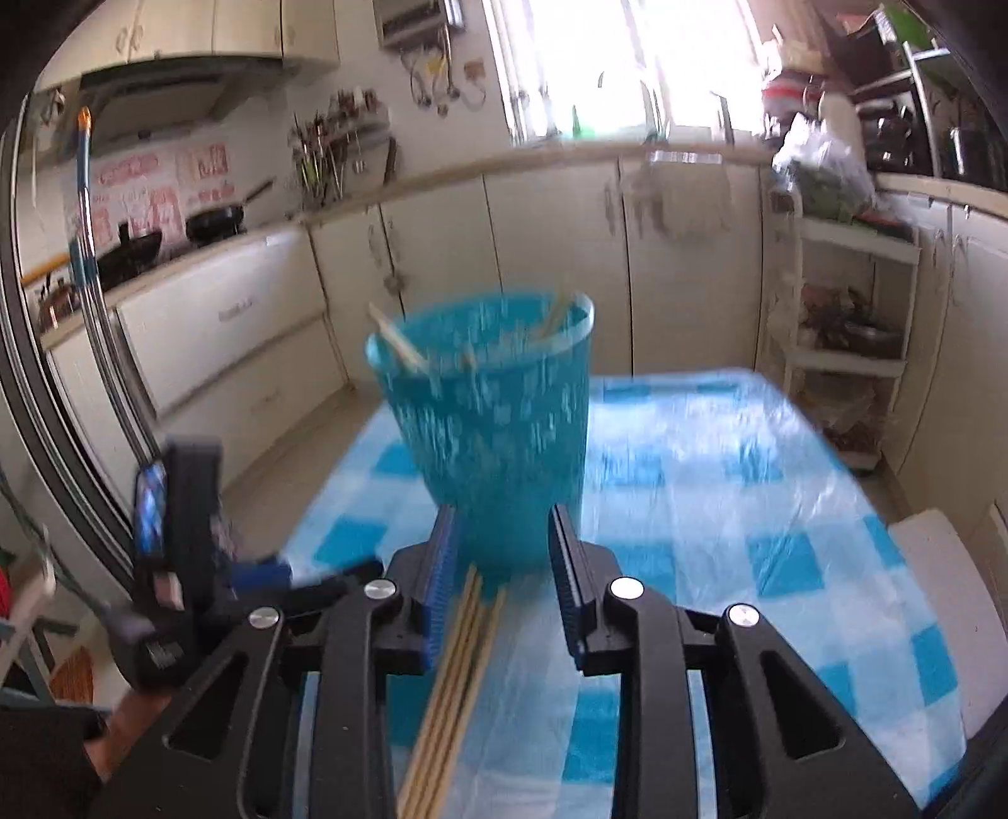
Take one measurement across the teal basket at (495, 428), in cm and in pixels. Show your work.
Real size: about 19.3 cm
Opposite edges: (480, 297), (480, 569)
Apparent size = 569 - 297 = 272 px
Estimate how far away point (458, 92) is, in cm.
118.3
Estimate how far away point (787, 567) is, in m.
0.200
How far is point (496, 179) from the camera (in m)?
0.909
